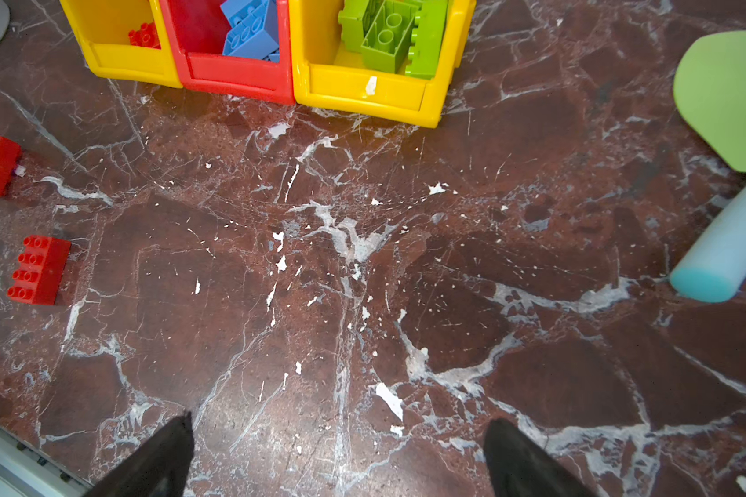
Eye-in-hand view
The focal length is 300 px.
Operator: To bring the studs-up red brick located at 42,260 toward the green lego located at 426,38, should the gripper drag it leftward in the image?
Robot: no
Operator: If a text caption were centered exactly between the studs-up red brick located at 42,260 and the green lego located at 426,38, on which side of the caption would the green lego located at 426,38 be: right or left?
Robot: right
